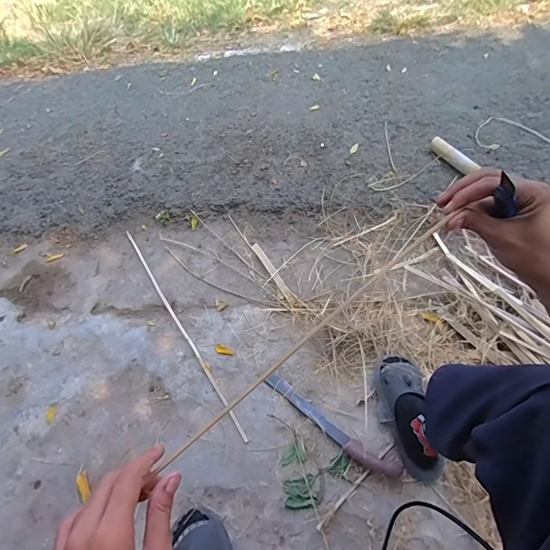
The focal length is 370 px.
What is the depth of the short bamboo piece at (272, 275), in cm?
119.1
